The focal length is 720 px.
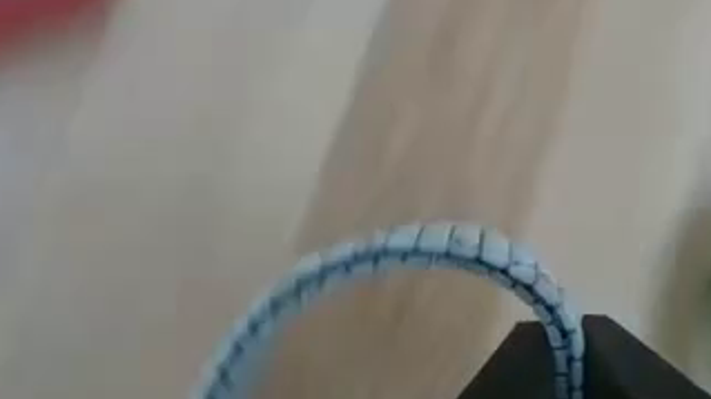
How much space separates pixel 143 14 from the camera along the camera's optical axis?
139 mm

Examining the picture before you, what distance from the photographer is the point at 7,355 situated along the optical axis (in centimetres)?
13.1

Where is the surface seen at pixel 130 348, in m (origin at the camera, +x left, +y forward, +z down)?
(0.038, 0.136, 0.026)

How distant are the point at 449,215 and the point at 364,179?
0.79 inches

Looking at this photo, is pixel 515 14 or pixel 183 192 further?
pixel 515 14

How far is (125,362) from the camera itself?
0.445 ft

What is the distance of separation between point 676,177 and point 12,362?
14.7 centimetres

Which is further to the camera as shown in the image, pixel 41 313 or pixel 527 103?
pixel 527 103

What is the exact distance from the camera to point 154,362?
0.14 m

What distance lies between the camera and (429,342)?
15.2 centimetres

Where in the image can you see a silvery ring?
[368,333]

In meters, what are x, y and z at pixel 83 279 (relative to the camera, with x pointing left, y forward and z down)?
(0.045, 0.134, 0.014)

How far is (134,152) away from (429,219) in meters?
0.06

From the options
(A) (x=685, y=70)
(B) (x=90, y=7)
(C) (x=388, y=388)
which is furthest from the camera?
(A) (x=685, y=70)

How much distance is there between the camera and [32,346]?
0.13 metres

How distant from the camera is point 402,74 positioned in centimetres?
15.3

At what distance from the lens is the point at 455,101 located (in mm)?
156
